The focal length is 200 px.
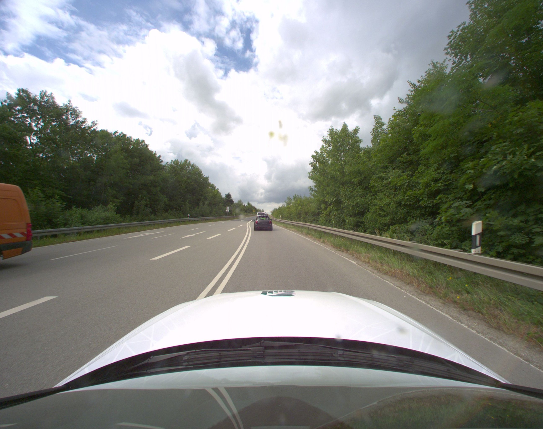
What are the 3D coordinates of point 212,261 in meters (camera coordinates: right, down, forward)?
(-2.04, 1.56, 6.60)

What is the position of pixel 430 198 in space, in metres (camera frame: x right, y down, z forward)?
(5.44, -0.52, 7.13)

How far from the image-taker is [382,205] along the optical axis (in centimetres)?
926

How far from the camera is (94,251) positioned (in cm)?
912

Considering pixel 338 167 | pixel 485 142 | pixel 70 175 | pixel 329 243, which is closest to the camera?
pixel 485 142

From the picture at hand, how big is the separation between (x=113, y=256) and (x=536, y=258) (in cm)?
1241

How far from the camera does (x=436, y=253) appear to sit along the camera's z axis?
14.4 ft

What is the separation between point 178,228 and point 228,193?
117ft

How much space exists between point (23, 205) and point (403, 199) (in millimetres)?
13326

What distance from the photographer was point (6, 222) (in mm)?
6107

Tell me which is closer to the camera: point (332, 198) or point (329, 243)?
point (329, 243)

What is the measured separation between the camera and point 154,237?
14.2 metres

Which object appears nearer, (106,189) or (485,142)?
(485,142)

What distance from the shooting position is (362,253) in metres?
6.99

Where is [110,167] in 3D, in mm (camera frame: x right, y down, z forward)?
(-17569, -4865, 21686)

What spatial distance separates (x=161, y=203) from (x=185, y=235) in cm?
1991

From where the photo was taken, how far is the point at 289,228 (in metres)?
20.4

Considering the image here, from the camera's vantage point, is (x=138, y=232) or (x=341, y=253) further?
(x=138, y=232)

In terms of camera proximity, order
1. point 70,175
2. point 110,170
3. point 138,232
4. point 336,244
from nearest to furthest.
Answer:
point 336,244
point 138,232
point 70,175
point 110,170

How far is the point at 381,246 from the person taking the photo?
7.19m

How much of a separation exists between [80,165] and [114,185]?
561 centimetres

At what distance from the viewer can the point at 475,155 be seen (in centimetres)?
566

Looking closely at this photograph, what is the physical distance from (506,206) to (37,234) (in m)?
13.9
